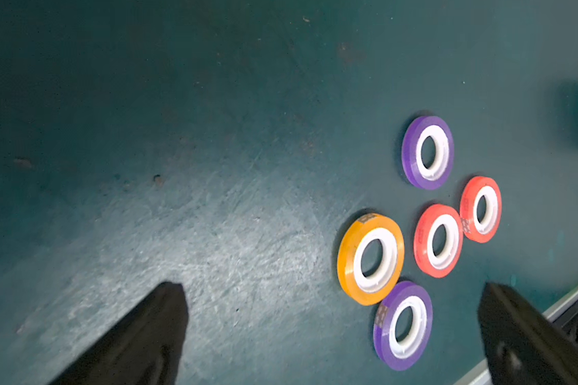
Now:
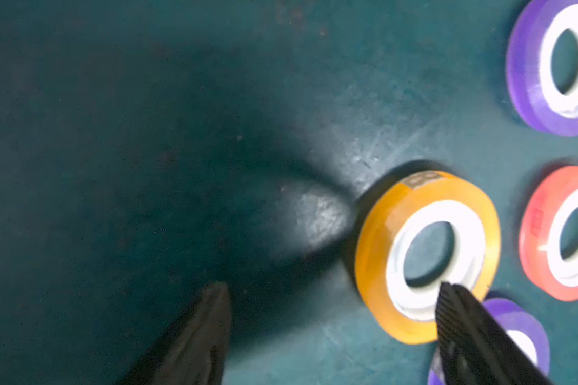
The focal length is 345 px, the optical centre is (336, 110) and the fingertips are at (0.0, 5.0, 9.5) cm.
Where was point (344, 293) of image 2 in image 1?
[332, 283]
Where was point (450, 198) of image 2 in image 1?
[380, 226]
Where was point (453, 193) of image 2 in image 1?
[381, 224]
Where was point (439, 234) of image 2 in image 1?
[375, 246]
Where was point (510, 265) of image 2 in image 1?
[409, 261]
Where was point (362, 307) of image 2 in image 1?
[340, 290]
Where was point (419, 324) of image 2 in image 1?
[369, 295]
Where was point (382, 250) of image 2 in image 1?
[351, 258]
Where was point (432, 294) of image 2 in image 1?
[375, 279]
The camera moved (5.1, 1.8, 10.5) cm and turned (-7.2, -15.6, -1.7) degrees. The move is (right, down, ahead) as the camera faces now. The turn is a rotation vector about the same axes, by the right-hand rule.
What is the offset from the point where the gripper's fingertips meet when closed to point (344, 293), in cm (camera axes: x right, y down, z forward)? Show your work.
In image 1: (332, 283)
Lens distortion: small
Without the rotation = (332, 283) rotated by (7.2, 15.6, 1.7) degrees = (421, 237)
Shift in x = 421 − 344 = 77 px
Pixels from centre = 421 − 336 = 85 px
Depth = (focal length × move right − pixels from centre × move ahead) / shift = (345 × 5.1 − 85 × 10.5) / 77 = (1759.5 − 892.5) / 77 = 867 / 77 = 11.3 cm
Right of the camera ≈ 0.3 cm
Down from the camera ≈ 5.6 cm
Offset = (right, down, depth) − fingertips = (0.3, 5.6, 11.3) − (0.0, 5.0, 9.5) = (0.3, 0.6, 1.8) cm
Between the fingers? maybe
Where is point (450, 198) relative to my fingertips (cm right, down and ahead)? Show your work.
In image 1: (380, 226)
Lens distortion: small, but non-square pixels can throw off triangulation
Estimated depth ≈ 11.1 cm
Right of the camera ≈ 3.7 cm
Down from the camera ≈ 2.6 cm
Offset = (right, down, depth) − fingertips = (3.7, 2.6, 11.1) − (0.0, 5.0, 9.5) = (3.7, -2.4, 1.6) cm
Between the fingers? no
